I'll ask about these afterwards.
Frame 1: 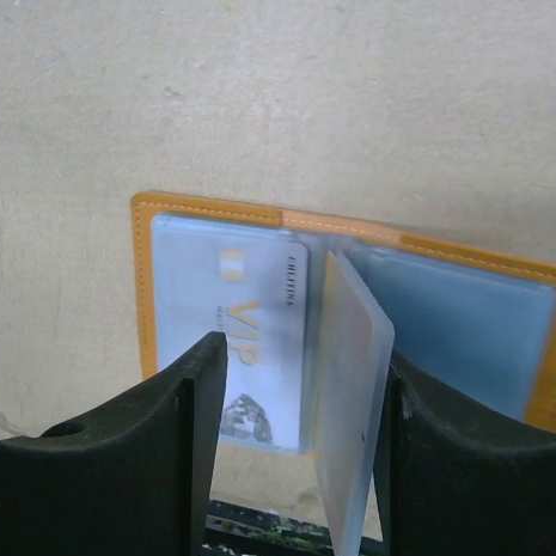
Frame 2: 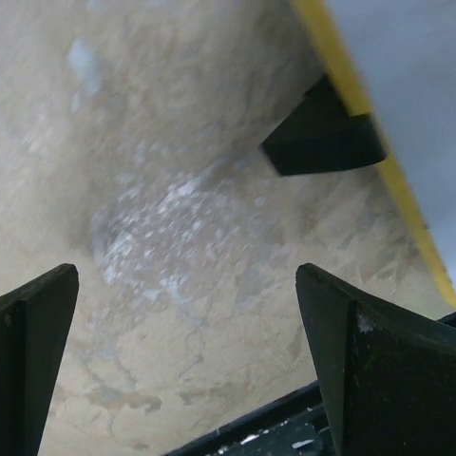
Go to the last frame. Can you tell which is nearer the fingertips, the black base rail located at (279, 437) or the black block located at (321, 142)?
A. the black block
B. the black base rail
A
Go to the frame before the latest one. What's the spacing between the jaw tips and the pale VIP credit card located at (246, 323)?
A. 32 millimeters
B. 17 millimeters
A
